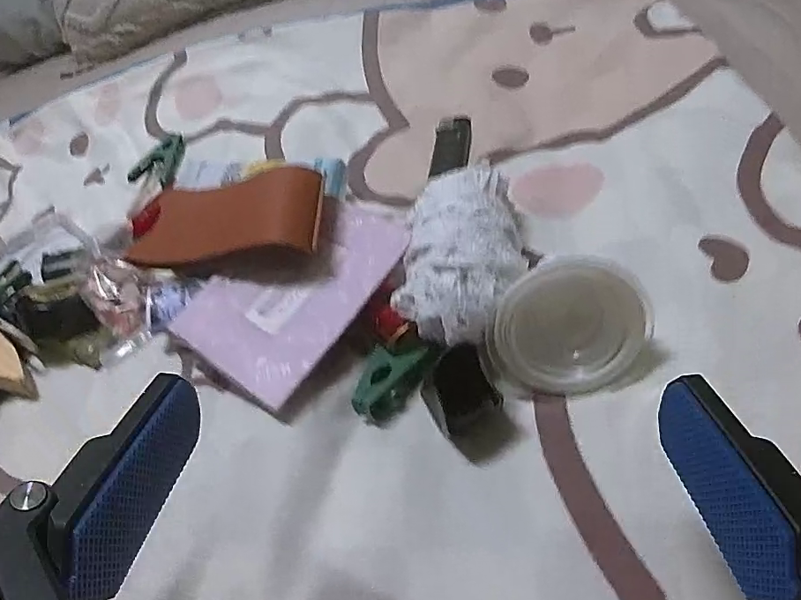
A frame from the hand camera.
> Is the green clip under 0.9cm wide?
No.
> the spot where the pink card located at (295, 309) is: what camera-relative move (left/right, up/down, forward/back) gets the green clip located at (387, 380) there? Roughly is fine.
4cm left, 2cm up and 2cm forward.
